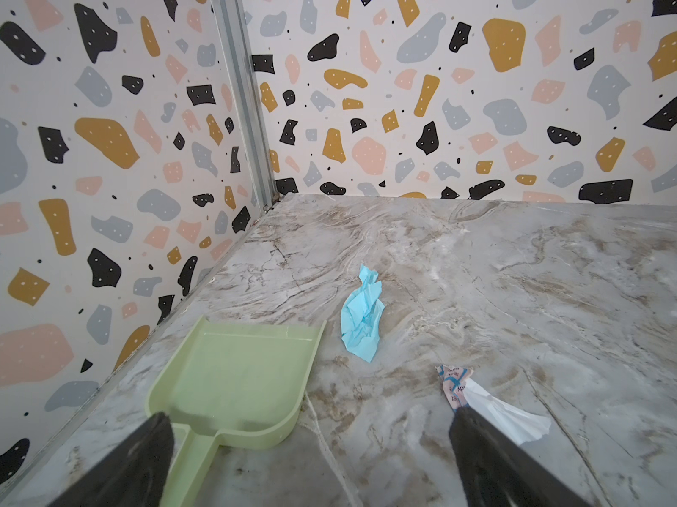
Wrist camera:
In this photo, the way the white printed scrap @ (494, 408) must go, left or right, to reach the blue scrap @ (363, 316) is left.
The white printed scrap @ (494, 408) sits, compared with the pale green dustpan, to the right in the photo.
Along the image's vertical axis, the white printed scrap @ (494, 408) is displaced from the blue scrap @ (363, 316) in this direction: down.
